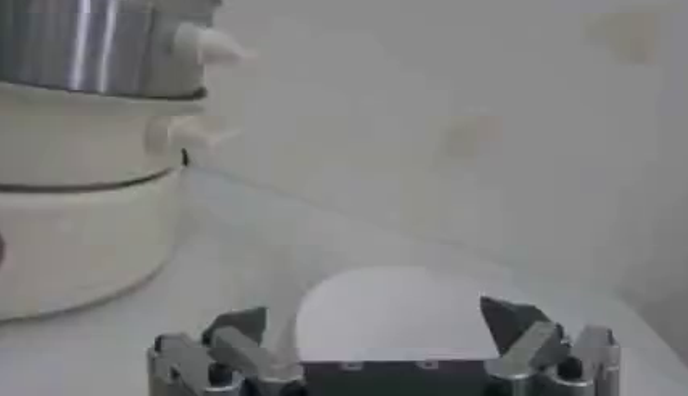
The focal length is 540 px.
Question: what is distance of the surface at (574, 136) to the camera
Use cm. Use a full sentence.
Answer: Relative to the camera, the surface at (574, 136) sits at a depth of 68.2 centimeters.

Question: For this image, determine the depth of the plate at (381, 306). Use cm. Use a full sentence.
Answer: The plate at (381, 306) lies at roughly 46.7 centimeters from the camera.

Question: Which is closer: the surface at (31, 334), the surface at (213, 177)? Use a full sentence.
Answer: The surface at (31, 334) and the surface at (213, 177) differ in depth, and the closer of them is the surface at (31, 334).

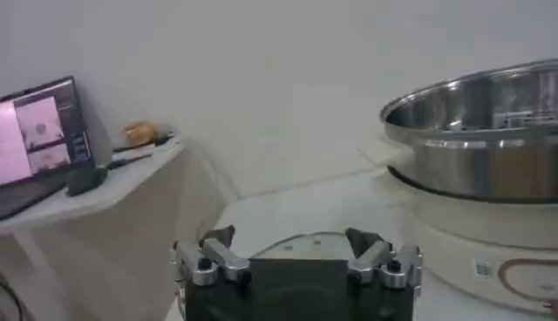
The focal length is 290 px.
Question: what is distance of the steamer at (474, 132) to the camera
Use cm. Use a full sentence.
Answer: Relative to the camera, the steamer at (474, 132) sits at a depth of 26.5 centimeters.

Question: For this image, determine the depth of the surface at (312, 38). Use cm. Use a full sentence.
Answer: The surface at (312, 38) lies at roughly 67.4 centimeters from the camera.

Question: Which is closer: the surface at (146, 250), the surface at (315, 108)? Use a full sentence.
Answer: The surface at (146, 250) and the surface at (315, 108) differ in depth, and the closer of them is the surface at (315, 108).

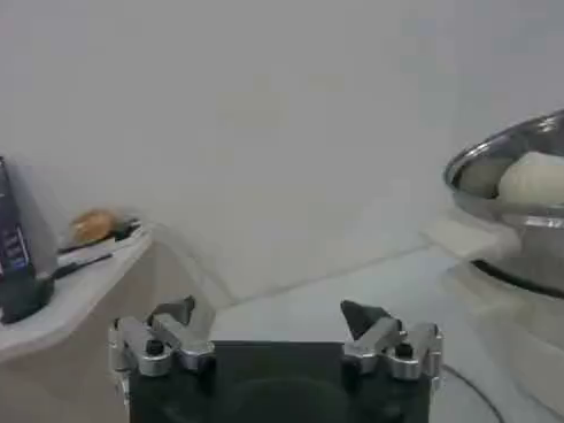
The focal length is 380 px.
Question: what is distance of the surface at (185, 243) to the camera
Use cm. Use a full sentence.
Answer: Relative to the camera, the surface at (185, 243) sits at a depth of 74.6 centimeters.

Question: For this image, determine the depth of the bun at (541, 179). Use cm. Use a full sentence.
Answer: The bun at (541, 179) lies at roughly 42.0 centimeters from the camera.

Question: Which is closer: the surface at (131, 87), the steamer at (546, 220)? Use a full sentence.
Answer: The surface at (131, 87) and the steamer at (546, 220) differ in depth, and the closer of them is the steamer at (546, 220).

